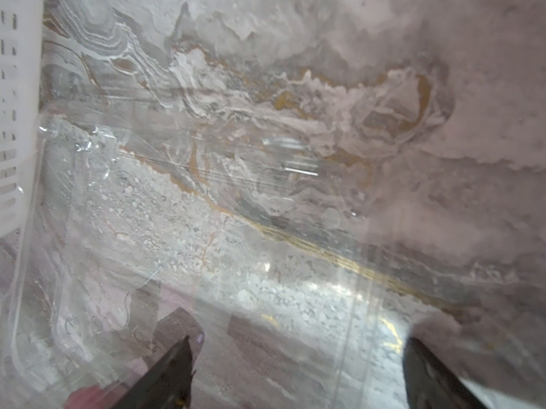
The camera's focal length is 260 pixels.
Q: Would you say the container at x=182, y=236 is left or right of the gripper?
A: left
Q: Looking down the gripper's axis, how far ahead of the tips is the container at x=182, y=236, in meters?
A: 0.048
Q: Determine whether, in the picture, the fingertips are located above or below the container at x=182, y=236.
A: below
